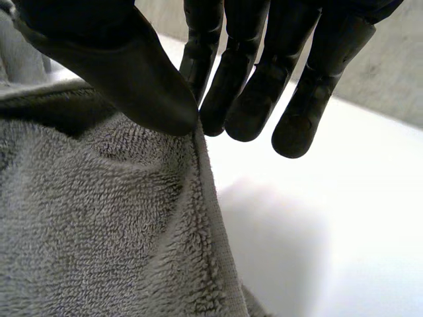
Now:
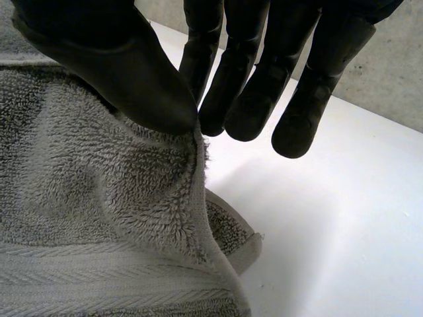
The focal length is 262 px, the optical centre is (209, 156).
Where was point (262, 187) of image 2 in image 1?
[271, 232]
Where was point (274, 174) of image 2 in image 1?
[285, 212]
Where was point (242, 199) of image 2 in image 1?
[248, 252]
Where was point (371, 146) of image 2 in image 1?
[393, 161]
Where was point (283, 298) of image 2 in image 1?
out of view
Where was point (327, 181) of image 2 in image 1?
[349, 215]
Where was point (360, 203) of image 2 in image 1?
[392, 244]
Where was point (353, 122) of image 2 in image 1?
[370, 131]
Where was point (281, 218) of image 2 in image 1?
[298, 276]
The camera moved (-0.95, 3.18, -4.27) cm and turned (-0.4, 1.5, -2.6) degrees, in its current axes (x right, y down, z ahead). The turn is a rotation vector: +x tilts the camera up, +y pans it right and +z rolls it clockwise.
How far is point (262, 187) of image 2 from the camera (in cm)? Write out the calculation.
Same point in image 1: (271, 232)
Lens distortion: small
With the camera's turn undone = (271, 232) rotated by (0.4, -1.5, 2.6) degrees = (260, 232)
Shift in y = 232 − 187 = 45 px
Pixels from centre = 232 − 156 = 76 px
Depth = (focal length × move down − pixels from centre × move ahead) / shift = (262 × 3.18 − 76 × (-4.27)) / 45 = (833.16 − (-324.52)) / 45 = 1157.68 / 45 = 25.7 cm
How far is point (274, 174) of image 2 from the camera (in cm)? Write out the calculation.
Same point in image 1: (285, 212)
Lens distortion: small
With the camera's turn undone = (285, 212) rotated by (0.4, -1.5, 2.6) degrees = (275, 213)
Shift in y = 213 − 174 = 39 px
Pixels from centre = 213 − 156 = 57 px
Depth = (focal length × move down − pixels from centre × move ahead) / shift = (262 × 3.18 − 57 × (-4.27)) / 39 = (833.16 − (-243.39)) / 39 = 1076.55 / 39 = 27.6 cm
